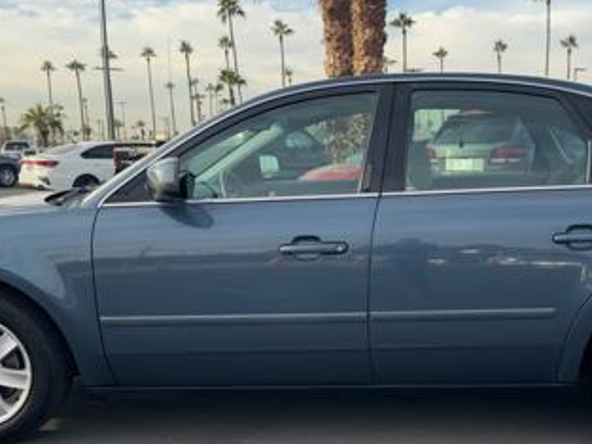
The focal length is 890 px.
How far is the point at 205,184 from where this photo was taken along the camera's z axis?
4070 millimetres

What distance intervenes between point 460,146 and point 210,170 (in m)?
1.13

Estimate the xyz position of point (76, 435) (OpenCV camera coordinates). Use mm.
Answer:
(-1057, 1036, 4328)

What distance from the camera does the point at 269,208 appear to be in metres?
3.93

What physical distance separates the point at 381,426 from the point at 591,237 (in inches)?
55.0

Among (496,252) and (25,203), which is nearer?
(496,252)

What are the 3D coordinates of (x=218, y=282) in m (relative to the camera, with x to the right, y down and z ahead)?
(-0.33, 0.27, 3.90)

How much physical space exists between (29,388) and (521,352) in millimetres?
2221

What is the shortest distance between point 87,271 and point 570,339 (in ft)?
7.00

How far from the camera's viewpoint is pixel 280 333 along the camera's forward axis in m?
3.88

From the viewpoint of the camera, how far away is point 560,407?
4.48 metres

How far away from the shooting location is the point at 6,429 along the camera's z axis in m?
4.13

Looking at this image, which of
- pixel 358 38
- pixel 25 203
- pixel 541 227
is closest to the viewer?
pixel 541 227

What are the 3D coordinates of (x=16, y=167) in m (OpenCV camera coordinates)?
(-9.17, -1.74, 30.62)

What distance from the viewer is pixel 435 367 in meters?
3.85

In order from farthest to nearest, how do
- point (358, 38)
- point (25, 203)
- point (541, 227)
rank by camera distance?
1. point (358, 38)
2. point (25, 203)
3. point (541, 227)

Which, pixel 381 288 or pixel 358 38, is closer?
pixel 381 288

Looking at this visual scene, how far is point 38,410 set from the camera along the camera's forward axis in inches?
162

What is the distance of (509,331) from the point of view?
3748 mm

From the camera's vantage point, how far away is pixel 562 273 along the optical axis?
369cm

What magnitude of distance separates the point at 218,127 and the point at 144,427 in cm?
153

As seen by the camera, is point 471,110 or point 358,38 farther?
point 358,38

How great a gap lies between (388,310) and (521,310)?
1.88 feet
